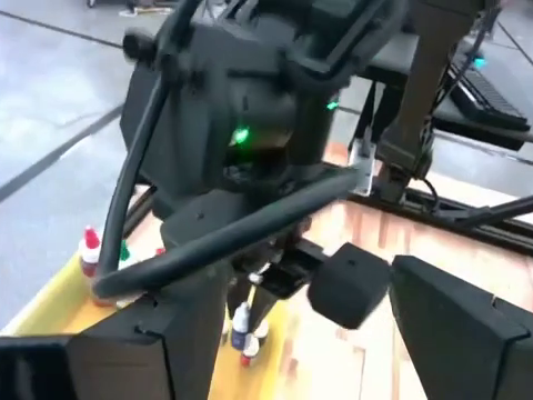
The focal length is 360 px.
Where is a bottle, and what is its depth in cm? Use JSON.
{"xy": [240, 321], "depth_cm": 29.9}
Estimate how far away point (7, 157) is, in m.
1.839
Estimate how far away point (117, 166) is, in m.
1.918
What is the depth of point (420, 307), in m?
0.086
